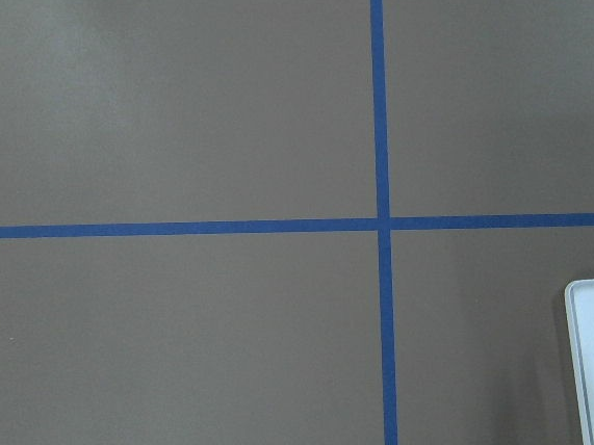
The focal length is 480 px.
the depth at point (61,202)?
Around 40.6 centimetres.
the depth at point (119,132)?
Around 40.8 centimetres.
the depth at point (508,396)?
Around 36.1 centimetres.
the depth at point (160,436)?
Around 37.9 centimetres.
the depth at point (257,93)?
Around 40.2 centimetres.
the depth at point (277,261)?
Around 38.6 centimetres.
